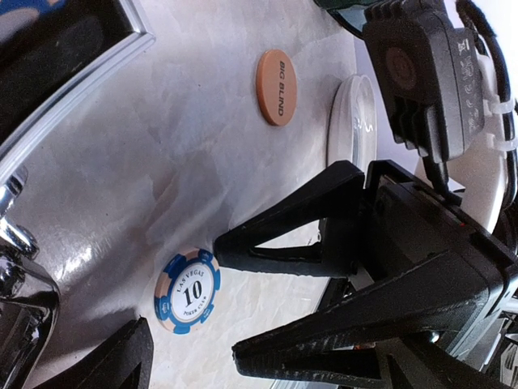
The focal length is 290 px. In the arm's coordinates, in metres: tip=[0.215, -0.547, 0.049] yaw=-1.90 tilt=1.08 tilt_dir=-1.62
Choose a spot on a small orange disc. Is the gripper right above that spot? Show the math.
Small orange disc: pixel (276, 79)
Going straight down, the gripper lands at: (263, 336)
Error right in the picture ~ 0.083 m
Error up in the picture ~ 0.102 m
Picture right, in the arm's axes = (cos(yaw), sin(yaw)) = (cos(-1.90), sin(-1.90)) = (-0.323, -0.946)
Picture up, in the arm's axes = (-sin(yaw), cos(yaw)) = (0.946, -0.323)
Move = error right * picture right + error up * picture up = 0.083 * (-0.323, -0.946) + 0.102 * (0.946, -0.323) = (0.070, -0.111) m
Target = tip + move = (0.215, -0.547) + (0.070, -0.111) = (0.285, -0.658) m
Length of the move = sqrt(0.070**2 + (-0.111)**2) = 0.131 m
Lined up (within 0.02 m)? 0.131 >= 0.02, so no
